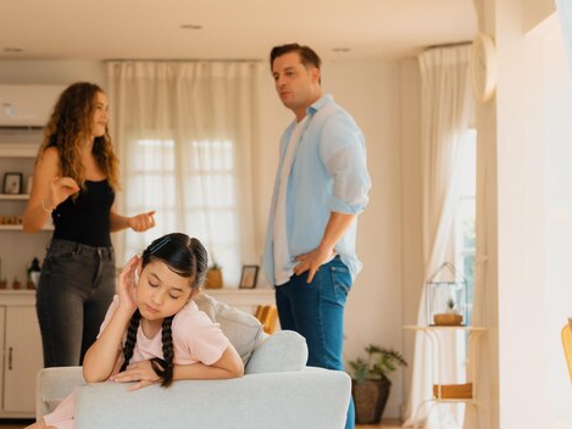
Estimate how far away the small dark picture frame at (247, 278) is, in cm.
752.7
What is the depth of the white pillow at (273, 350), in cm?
288.9
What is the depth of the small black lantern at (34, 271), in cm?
750.0
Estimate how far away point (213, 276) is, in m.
7.494
